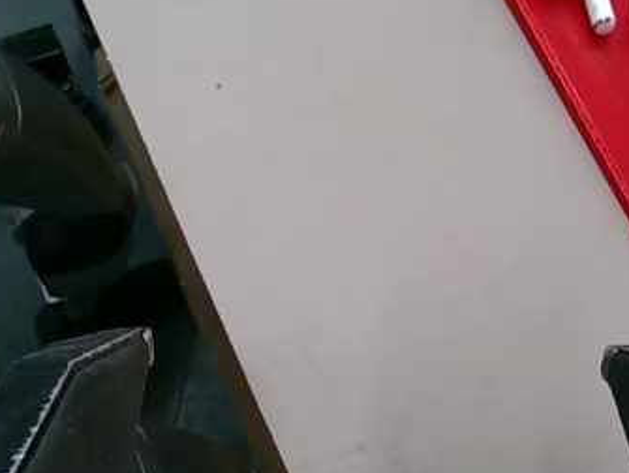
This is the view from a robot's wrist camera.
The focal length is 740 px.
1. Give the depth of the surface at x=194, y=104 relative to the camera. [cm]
Roughly 20 cm
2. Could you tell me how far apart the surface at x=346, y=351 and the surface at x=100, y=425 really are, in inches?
Roughly 4 in
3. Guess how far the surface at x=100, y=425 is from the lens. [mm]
Roughly 79 mm
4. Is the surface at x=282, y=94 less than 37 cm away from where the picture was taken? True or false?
True
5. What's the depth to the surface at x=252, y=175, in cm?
Roughly 19 cm
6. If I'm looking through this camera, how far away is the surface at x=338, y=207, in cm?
Roughly 19 cm
